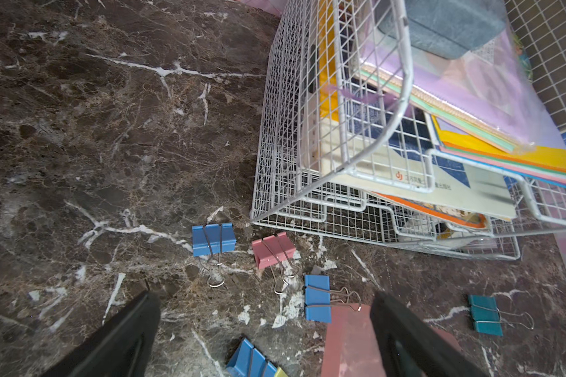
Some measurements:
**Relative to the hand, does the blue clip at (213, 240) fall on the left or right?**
Left.

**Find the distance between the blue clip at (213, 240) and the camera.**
0.266 meters.

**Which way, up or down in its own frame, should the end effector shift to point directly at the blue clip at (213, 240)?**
Down.

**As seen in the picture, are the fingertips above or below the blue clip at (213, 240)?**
Below.

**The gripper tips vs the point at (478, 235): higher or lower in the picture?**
Lower.

